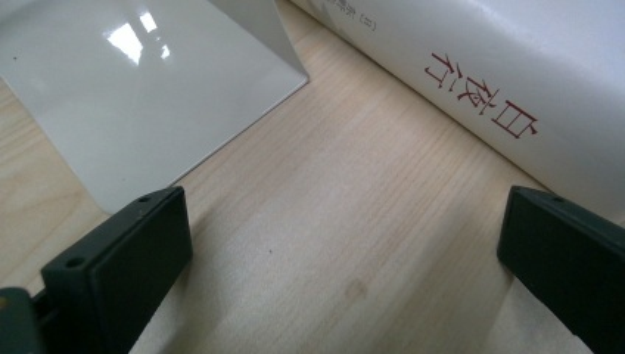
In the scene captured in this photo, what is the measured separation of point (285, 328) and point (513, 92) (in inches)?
3.64

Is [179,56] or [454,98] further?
[179,56]

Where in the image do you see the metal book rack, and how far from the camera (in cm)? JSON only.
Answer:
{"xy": [139, 96], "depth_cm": 12.3}

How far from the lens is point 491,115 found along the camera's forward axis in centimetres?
10.0

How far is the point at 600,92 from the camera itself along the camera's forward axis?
7.9 centimetres

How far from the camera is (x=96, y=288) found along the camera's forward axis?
2.06 inches

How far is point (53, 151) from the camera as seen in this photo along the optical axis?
0.112 metres

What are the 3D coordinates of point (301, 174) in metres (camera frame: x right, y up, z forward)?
(-0.004, 0.001, 0.108)

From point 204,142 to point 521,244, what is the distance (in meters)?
0.101

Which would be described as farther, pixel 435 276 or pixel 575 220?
pixel 435 276

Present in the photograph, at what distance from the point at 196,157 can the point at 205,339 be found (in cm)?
5.8

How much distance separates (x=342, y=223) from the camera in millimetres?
100

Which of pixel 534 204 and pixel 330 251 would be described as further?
pixel 330 251

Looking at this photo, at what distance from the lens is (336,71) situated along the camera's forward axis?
0.130 metres

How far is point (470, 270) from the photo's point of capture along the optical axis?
0.308ft

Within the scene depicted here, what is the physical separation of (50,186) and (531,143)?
0.154m

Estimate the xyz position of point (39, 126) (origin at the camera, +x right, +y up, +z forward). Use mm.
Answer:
(-101, 19, 117)

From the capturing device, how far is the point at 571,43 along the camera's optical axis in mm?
83
